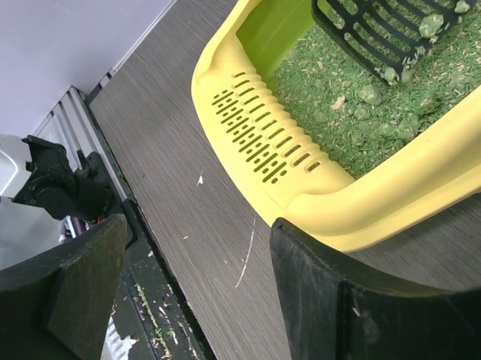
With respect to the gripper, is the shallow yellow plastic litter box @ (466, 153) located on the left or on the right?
Right.
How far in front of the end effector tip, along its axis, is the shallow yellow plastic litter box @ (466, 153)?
~0.052 m.
